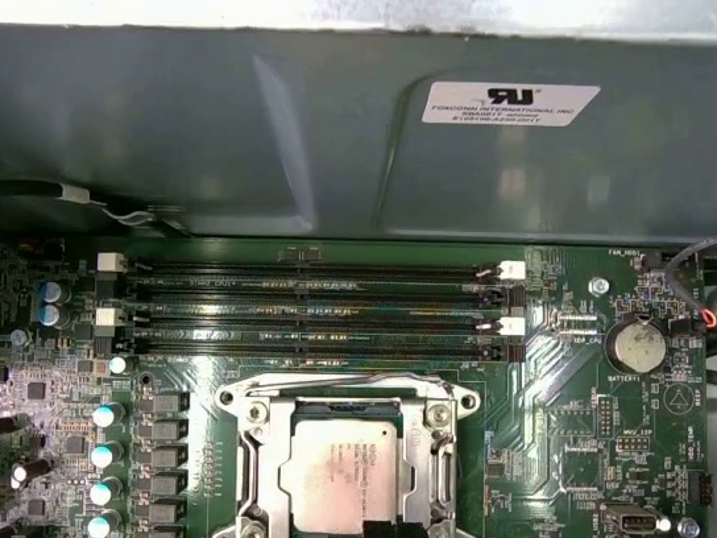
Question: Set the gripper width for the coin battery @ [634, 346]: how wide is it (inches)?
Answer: about 0.9 inches

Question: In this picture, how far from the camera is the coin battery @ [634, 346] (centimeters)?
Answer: about 20.1 centimeters

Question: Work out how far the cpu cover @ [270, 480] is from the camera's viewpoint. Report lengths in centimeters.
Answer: about 19.6 centimeters

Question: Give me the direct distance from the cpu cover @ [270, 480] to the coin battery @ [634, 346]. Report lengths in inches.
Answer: about 5.9 inches

